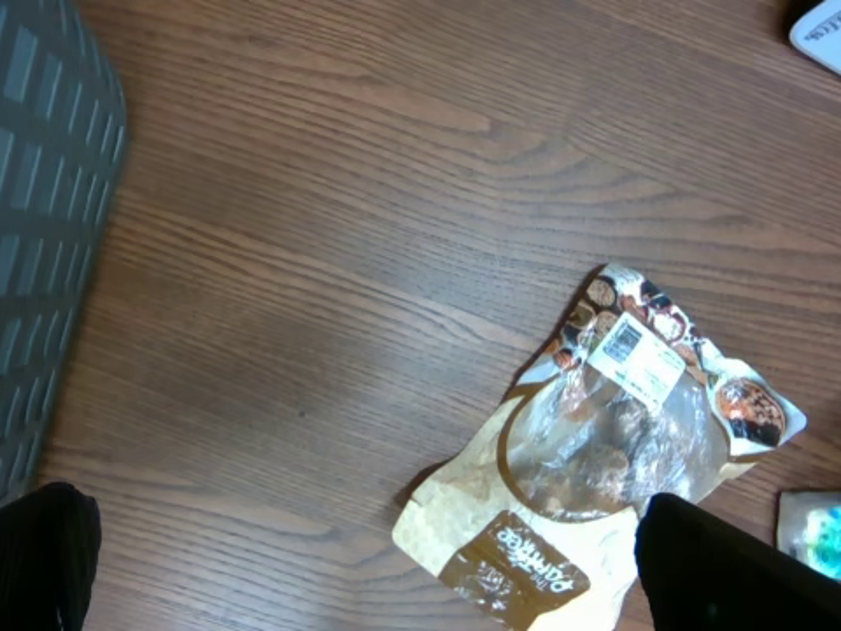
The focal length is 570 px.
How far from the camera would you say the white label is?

348 millimetres

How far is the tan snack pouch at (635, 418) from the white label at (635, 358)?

36 millimetres

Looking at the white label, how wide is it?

50 millimetres

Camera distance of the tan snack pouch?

345 millimetres

